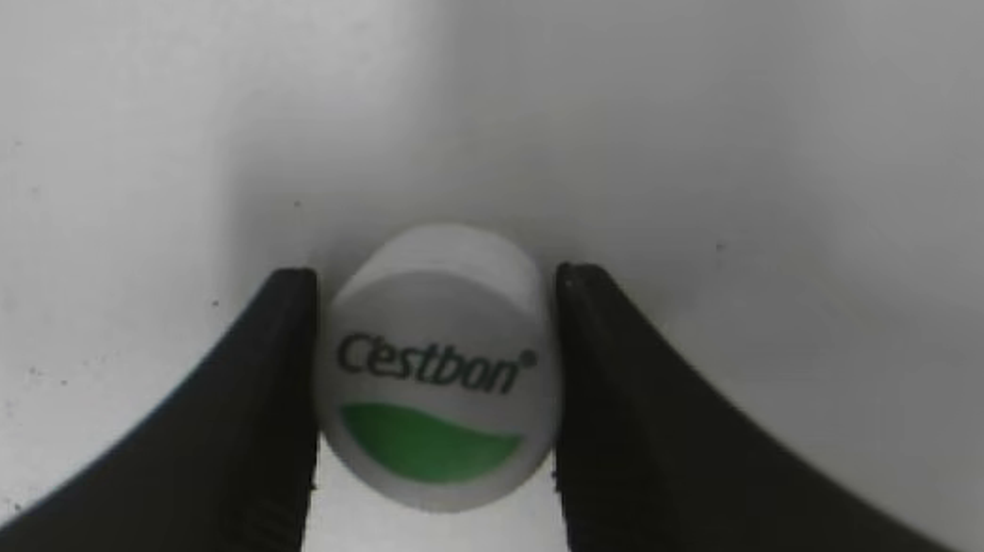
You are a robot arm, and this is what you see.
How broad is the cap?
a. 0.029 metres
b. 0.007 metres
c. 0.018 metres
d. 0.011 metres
a
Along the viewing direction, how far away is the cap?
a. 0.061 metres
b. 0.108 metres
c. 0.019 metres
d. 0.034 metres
b
